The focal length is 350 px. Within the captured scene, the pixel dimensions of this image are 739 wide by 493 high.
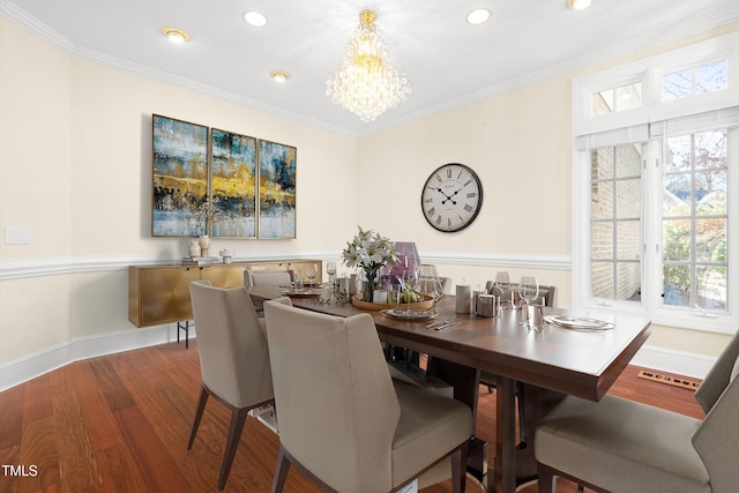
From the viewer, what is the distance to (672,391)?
8.68 feet

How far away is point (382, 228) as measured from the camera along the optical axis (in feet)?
17.5

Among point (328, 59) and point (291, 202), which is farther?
point (291, 202)

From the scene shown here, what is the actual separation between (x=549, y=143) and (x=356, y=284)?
2719mm

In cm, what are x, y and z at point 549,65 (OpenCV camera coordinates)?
(182, -183, 355)

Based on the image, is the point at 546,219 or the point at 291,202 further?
the point at 291,202

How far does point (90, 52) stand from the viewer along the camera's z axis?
3252 millimetres

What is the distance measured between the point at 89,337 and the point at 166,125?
2.23 metres

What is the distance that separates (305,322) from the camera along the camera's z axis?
110 centimetres

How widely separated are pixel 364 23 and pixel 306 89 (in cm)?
152

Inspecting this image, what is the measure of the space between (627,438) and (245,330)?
5.03ft

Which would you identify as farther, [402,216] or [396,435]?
[402,216]

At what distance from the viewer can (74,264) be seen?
3.23 meters

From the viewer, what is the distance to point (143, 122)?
3625 mm

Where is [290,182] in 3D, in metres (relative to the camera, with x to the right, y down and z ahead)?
(-1.08, -0.87, 4.80)

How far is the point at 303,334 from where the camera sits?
3.67 feet

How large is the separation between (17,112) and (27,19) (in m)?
0.73

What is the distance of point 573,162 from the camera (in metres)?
3.49

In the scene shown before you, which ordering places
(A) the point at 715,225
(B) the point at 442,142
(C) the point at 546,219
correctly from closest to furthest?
(A) the point at 715,225 → (C) the point at 546,219 → (B) the point at 442,142

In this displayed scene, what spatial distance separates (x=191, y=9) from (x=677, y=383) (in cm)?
478

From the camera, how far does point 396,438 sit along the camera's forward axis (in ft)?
3.85

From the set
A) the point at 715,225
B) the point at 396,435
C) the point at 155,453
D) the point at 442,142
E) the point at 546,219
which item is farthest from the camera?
the point at 442,142

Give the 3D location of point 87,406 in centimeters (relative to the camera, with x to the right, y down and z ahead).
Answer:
(-192, 109, 238)
